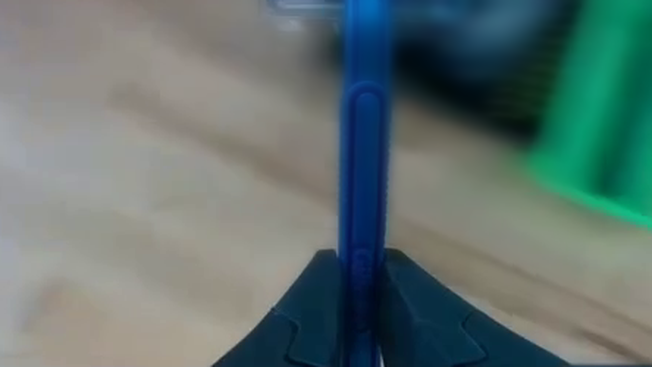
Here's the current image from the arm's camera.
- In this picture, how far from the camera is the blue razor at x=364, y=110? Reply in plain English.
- From the viewpoint of this photo, the blue razor at x=364, y=110 is 8.9 centimeters away.
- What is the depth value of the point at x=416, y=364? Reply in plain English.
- The camera sees the point at x=416, y=364 at a depth of 7.2 centimeters.
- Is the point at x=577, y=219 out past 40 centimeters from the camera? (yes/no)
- no
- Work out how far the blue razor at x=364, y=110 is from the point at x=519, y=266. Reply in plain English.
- The straight-line distance between the blue razor at x=364, y=110 and the point at x=519, y=266 is 21.1 centimeters.
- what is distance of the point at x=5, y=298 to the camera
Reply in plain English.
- The distance between the camera and the point at x=5, y=298 comes out to 22.8 centimeters.
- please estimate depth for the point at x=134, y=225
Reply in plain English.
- The distance between the camera and the point at x=134, y=225 comes out to 23.7 centimeters.
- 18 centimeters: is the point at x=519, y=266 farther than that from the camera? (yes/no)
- yes
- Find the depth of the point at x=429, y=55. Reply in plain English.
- From where the picture was taken, the point at x=429, y=55 is about 23.8 centimeters away.
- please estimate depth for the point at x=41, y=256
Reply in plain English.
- The point at x=41, y=256 lies at roughly 23.1 centimeters from the camera.
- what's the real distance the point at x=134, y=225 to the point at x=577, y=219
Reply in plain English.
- The distance from the point at x=134, y=225 to the point at x=577, y=219 is 23.9 centimeters.
